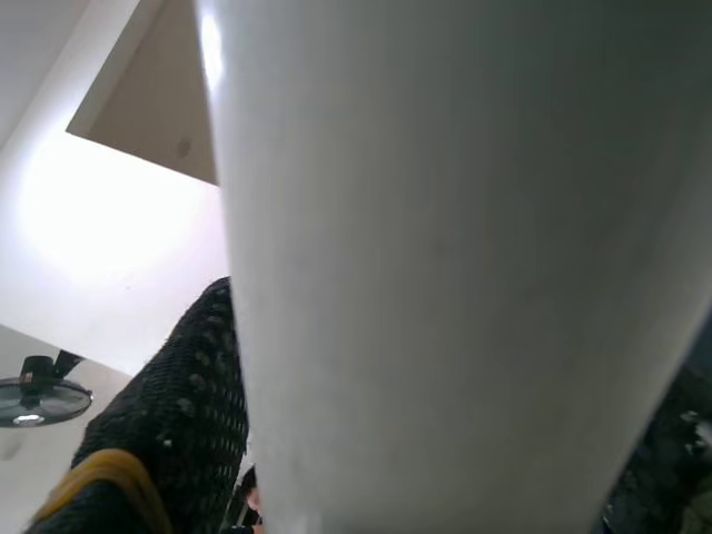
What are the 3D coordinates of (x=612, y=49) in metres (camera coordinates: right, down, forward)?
(0.022, -0.019, 0.039)

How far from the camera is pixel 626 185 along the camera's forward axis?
44 millimetres

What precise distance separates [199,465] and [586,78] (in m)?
0.06

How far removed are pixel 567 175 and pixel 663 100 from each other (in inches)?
0.42

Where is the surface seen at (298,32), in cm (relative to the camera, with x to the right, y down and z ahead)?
(-0.6, -2.3, 4.5)

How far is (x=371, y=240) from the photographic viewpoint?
0.05 meters

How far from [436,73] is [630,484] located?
6.1 cm

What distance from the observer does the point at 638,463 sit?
0.06 m

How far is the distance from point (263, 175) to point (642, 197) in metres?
0.04

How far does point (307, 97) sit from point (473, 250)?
0.076 feet

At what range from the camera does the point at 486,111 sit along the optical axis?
0.04 m

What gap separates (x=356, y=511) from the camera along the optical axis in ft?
0.19

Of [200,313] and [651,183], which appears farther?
[200,313]

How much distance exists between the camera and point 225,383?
0.218 feet

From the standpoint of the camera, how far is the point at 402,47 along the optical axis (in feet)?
0.14

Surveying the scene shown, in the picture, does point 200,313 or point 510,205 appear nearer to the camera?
point 510,205

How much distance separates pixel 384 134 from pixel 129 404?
4.9 cm

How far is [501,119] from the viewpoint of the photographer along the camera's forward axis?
0.04 meters

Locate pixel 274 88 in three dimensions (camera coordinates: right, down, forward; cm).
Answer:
(-0.9, -1.9, 4.8)

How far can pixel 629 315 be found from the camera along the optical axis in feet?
0.17

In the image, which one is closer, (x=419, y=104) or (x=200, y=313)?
(x=419, y=104)
